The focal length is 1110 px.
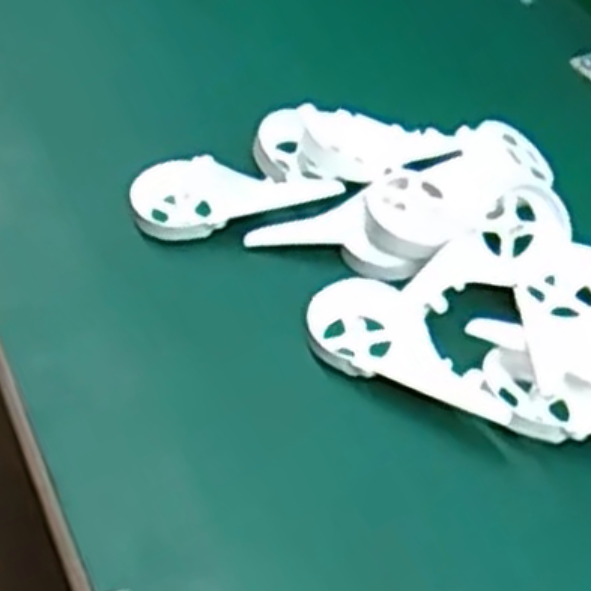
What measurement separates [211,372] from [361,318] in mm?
69

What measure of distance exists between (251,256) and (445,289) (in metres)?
0.092

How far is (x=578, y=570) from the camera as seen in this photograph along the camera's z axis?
0.420 m

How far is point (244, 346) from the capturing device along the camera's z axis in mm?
473

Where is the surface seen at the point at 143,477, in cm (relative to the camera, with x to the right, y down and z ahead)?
(-5.9, 7.0, 43.4)

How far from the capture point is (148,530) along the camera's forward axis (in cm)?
41.1

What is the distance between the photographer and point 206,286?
499 millimetres

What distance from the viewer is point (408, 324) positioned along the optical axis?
1.557 feet

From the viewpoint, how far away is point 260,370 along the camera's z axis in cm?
46.3

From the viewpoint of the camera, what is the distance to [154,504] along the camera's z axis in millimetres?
423

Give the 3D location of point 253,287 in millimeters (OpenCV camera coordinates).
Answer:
(-19, -4, 494)

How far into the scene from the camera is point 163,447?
443 mm

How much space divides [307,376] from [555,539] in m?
0.112

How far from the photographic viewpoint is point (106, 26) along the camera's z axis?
2.521 ft

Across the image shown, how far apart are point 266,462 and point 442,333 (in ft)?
0.297

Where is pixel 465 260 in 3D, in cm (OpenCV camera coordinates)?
(7.2, -1.5, 47.6)

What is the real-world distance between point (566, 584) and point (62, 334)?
0.736 feet

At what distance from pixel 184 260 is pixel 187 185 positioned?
41 mm
